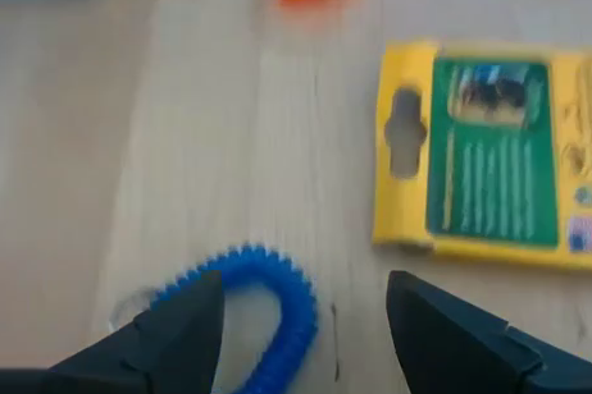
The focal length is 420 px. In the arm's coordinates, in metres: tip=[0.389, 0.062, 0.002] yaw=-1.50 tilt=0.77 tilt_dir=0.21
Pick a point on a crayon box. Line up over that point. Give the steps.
Crayon box: pixel (526, 164)
Going straight down, the gripper lands at: (305, 294)
Gap right in the picture: about 0.061 m
Gap up in the picture: about 0.033 m
Picture right, in the arm's axes = (cos(yaw), sin(yaw)) = (cos(-1.50), sin(-1.50)) = (0.071, -0.997)
Picture up, in the arm's axes = (-sin(yaw), cos(yaw)) = (0.997, 0.071)
Move = gap right * picture right + gap up * picture up = 0.061 * (0.071, -0.997) + 0.033 * (0.997, 0.071) = (0.037, -0.058) m
Target = tip + move = (0.389, 0.062) + (0.037, -0.058) = (0.426, 0.004) m
Distance to move = sqrt(0.037^2 + (-0.058)^2) = 0.069 m
Lined up to begin with (within 0.02 m)? 0.069 >= 0.02, so no
